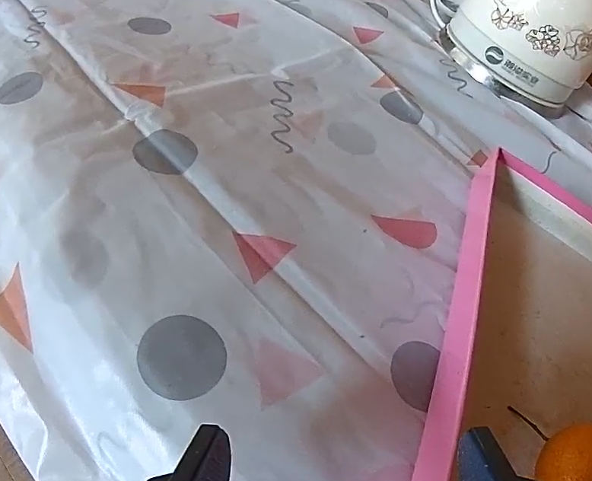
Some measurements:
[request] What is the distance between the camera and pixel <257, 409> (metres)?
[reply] approx. 0.149 metres
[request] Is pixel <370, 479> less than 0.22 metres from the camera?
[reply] yes
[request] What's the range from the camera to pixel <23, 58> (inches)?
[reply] approx. 9.1 inches
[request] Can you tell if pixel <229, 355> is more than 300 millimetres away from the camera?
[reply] no
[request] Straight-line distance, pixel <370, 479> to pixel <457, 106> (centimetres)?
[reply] approx. 28.3 centimetres
